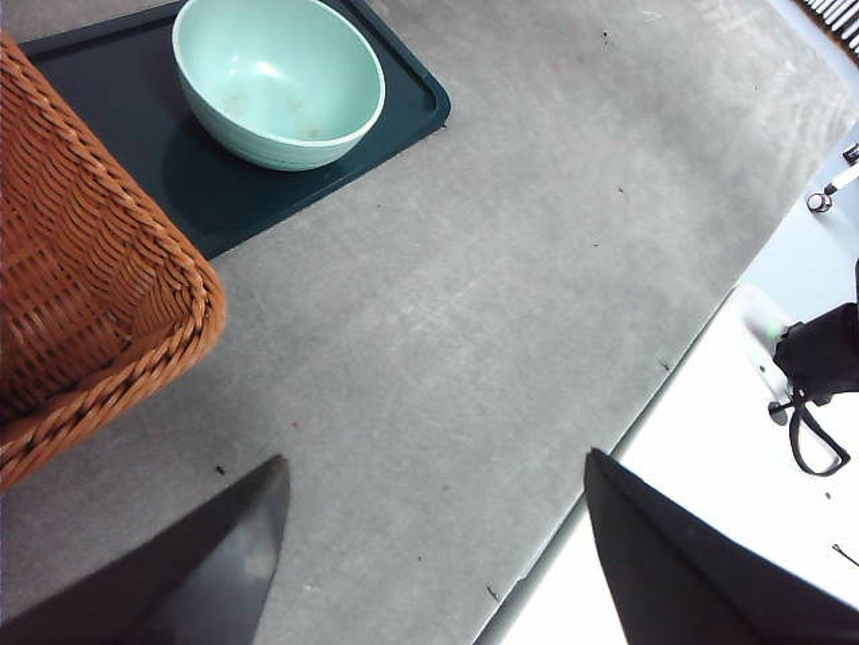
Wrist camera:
Pointing the fingers straight at the teal bowl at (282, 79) calls for a shift of 10.7 cm left and 8.0 cm up.
Pointing the fingers straight at the dark rectangular tray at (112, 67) calls for a shift of 20.0 cm left and 8.6 cm up.
Measured at the fingertips, my distance to the basket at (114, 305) is 24.1 cm.
Counting only the direction the gripper points, the teal bowl is ahead of the jaw tips by 33.9 cm.
